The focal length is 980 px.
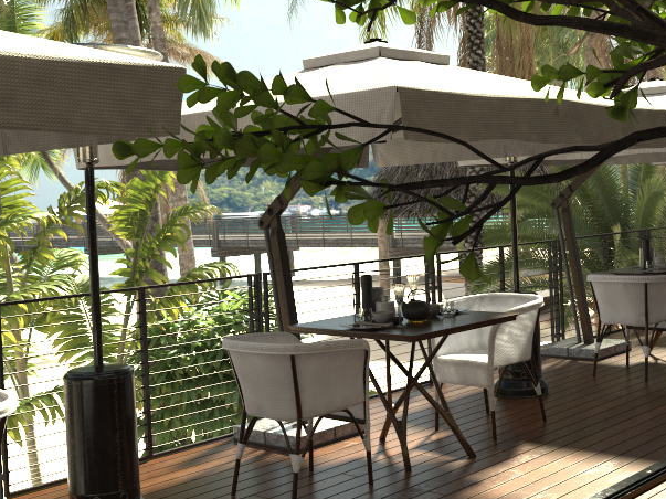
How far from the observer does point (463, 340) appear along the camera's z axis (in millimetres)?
6195

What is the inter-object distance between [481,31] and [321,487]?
11.2 metres

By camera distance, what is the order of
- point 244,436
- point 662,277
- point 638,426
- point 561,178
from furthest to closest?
point 662,277
point 638,426
point 244,436
point 561,178

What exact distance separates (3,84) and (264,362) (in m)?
2.25

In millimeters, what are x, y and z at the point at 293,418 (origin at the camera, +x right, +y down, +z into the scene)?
(-182, 796, 4679)

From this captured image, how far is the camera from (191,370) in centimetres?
1172

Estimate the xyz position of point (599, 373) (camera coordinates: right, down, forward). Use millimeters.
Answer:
(2063, 966, 7481)

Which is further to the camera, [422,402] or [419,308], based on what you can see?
[422,402]

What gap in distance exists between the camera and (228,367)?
11747mm

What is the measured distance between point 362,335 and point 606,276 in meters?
2.79

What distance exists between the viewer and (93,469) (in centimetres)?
445

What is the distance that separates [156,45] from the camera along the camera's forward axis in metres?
25.0

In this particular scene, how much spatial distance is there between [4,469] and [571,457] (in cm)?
292

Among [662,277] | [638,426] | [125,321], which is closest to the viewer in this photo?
[638,426]

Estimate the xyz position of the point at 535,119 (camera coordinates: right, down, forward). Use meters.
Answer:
(0.94, -0.60, 4.46)

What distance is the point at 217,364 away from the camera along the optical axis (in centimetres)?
1160

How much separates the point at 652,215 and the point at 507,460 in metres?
9.09

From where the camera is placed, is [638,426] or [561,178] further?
[638,426]

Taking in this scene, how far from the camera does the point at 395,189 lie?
0.79m

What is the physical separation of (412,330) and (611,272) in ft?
11.1

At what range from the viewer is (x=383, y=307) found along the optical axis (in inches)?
217

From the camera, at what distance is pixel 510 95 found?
4.33 meters

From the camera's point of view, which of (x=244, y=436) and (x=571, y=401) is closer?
(x=244, y=436)
